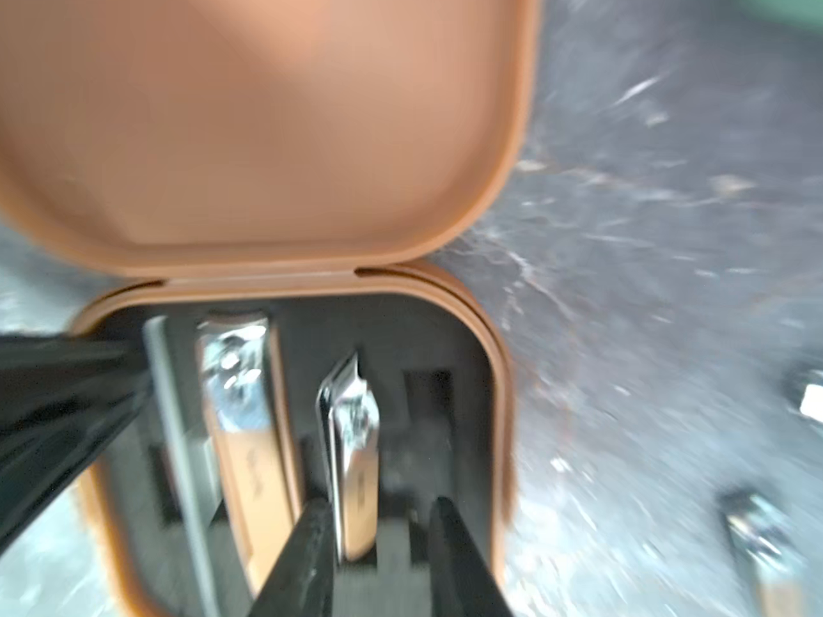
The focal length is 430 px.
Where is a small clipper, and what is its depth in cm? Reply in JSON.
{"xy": [348, 407], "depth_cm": 11.6}
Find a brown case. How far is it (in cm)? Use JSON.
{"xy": [233, 103], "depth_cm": 9.9}
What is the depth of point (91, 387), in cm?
9.2
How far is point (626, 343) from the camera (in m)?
0.115
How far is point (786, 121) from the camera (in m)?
0.102
